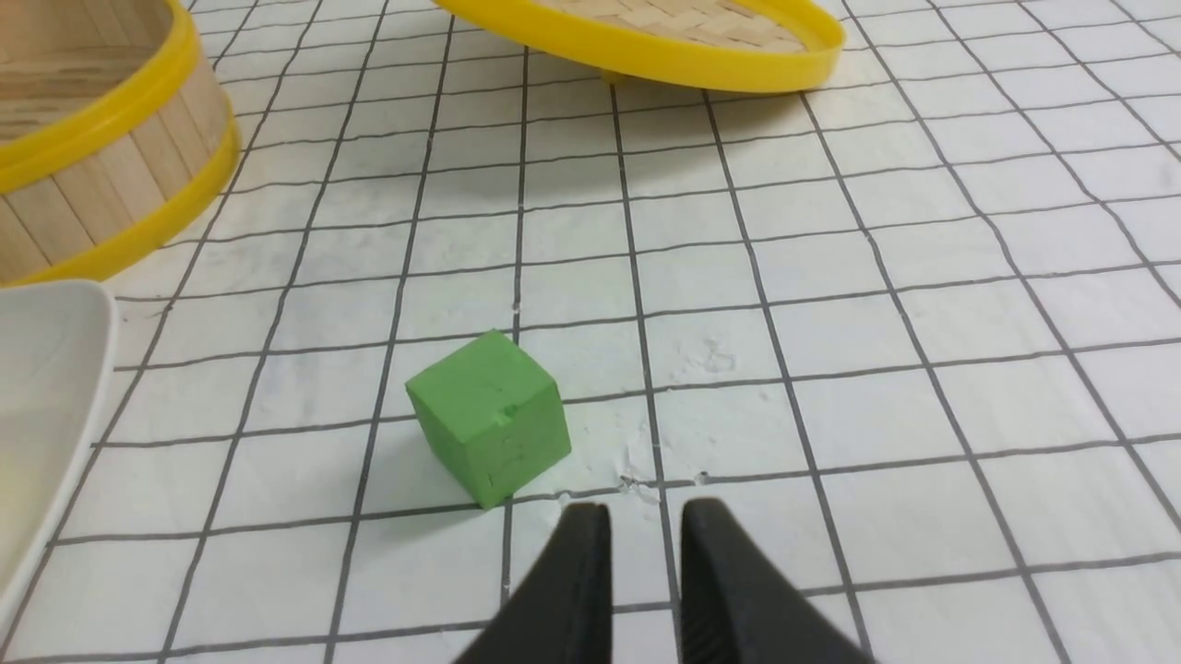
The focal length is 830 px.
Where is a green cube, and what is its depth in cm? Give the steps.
Location: (485, 399)
Opposite edges: (450, 355), (536, 475)
Apparent size = sqrt((536 - 450)^2 + (475 - 355)^2) = 148 px
Actual size ≈ 4.7 cm
Depth = focal length * actual size / apparent size = 830 * 4.7 / 148 = 26.4 cm
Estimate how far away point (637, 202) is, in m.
0.383
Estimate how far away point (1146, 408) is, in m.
0.274
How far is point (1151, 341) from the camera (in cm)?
29.5
